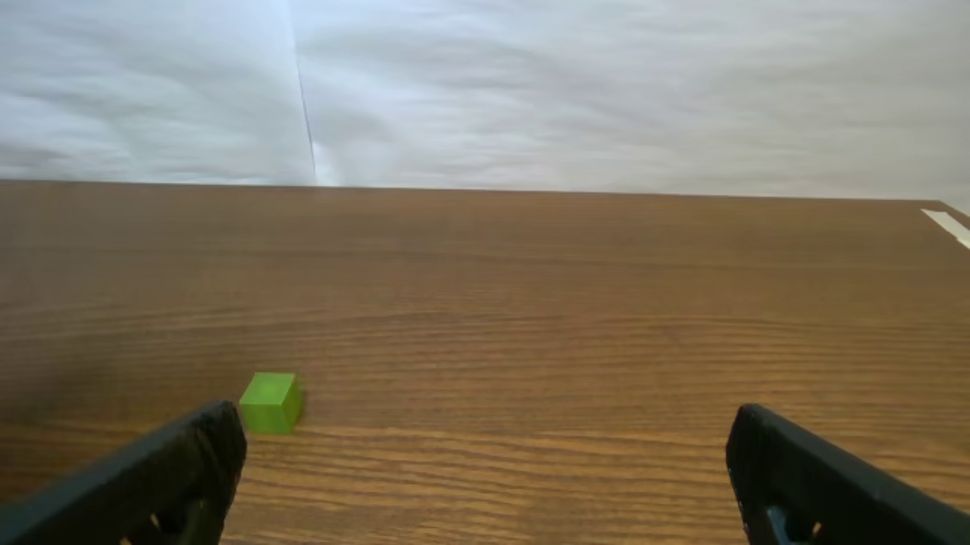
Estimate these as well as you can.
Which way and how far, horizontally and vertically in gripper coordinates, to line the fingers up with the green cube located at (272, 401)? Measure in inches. Left: 5.2 in and down: 5.4 in.
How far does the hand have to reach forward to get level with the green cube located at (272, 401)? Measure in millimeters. About 155 mm.
